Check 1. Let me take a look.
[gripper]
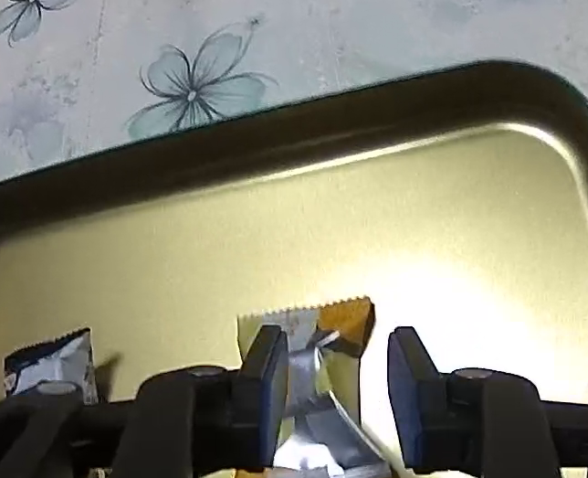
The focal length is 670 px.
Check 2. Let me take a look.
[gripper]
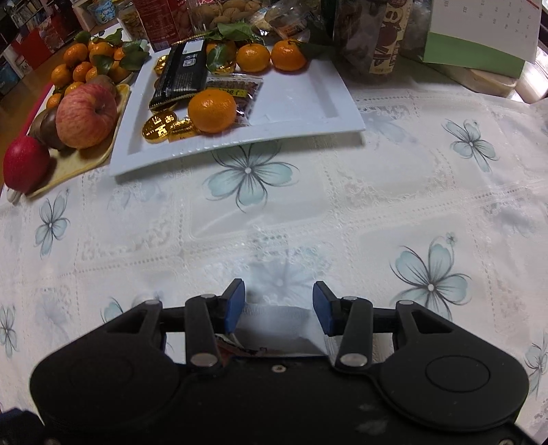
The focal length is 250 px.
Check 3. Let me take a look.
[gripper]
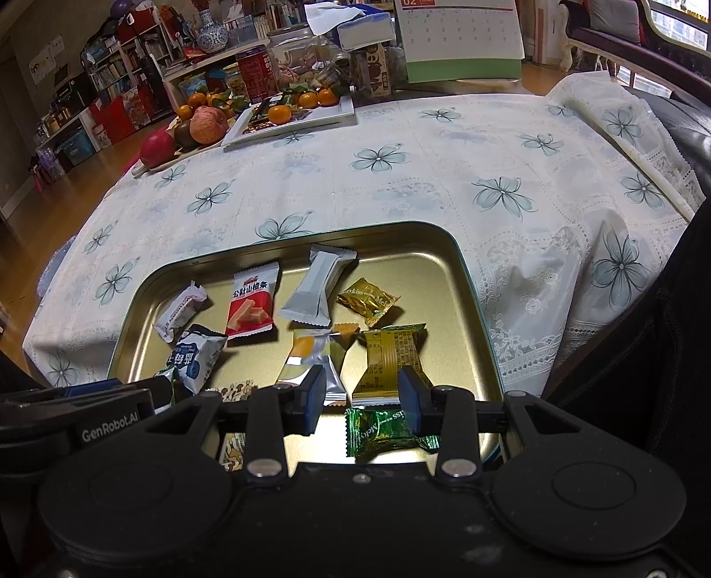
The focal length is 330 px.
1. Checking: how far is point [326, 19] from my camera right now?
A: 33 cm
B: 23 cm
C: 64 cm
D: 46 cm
D
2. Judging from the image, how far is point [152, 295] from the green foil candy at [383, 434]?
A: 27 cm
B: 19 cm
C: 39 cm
A
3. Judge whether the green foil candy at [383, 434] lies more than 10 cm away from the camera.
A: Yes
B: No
A
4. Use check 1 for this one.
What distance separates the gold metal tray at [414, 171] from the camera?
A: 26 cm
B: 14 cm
A
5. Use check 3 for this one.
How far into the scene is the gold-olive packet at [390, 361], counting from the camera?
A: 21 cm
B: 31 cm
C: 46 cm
A
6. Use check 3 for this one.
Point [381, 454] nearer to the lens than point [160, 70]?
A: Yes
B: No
A
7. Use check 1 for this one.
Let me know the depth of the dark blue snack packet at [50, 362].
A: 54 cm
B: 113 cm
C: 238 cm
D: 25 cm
D
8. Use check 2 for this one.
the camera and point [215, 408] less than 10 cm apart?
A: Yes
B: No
A
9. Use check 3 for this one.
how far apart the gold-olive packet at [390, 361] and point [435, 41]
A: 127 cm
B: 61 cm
B
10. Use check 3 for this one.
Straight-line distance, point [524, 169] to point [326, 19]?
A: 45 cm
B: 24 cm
A
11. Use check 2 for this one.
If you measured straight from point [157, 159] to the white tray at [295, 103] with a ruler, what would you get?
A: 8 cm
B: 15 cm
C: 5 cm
B
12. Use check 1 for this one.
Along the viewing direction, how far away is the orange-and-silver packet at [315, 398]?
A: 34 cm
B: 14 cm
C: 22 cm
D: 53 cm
C
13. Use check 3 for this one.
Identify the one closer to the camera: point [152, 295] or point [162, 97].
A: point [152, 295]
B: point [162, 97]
A
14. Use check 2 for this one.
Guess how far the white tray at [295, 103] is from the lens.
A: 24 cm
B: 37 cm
A
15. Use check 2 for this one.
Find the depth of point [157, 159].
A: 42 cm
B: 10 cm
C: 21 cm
C
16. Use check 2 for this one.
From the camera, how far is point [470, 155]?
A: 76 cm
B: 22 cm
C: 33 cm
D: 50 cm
B
